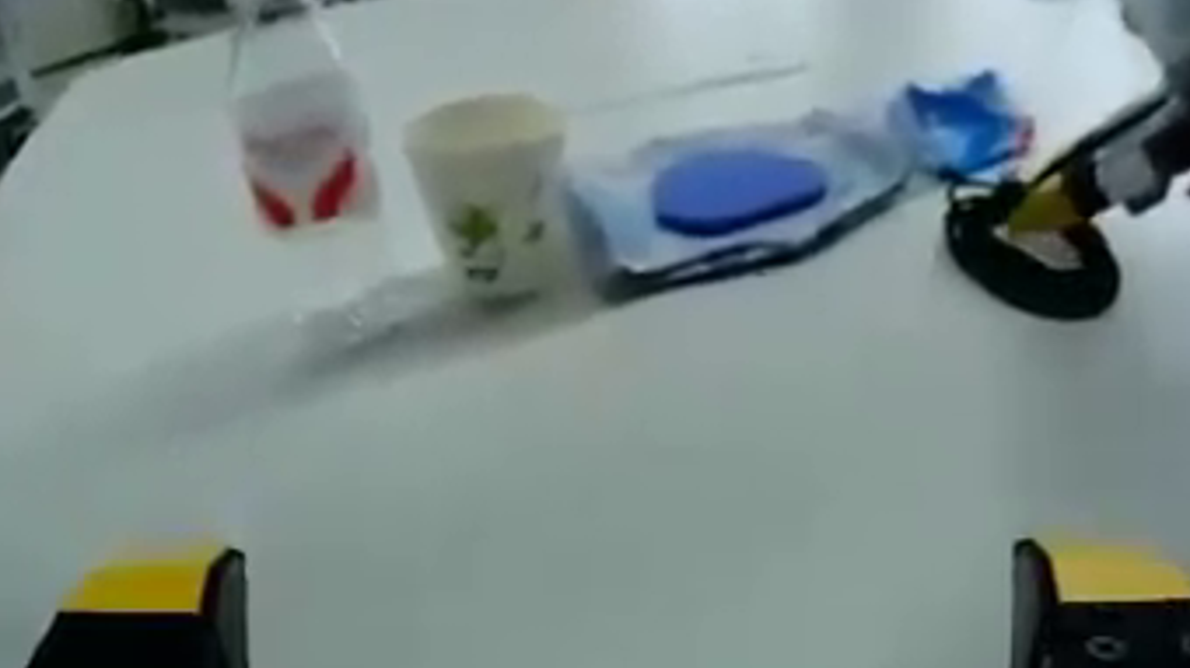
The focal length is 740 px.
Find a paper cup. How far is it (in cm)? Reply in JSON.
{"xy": [491, 190], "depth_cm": 31.0}
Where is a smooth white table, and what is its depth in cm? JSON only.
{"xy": [607, 428], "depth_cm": 27.3}
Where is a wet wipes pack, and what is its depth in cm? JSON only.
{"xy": [743, 194], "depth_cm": 40.5}
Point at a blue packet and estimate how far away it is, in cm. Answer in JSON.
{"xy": [960, 120], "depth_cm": 48.8}
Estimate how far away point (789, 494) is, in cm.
24.0
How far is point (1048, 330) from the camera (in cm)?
30.5
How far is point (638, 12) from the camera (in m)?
0.812
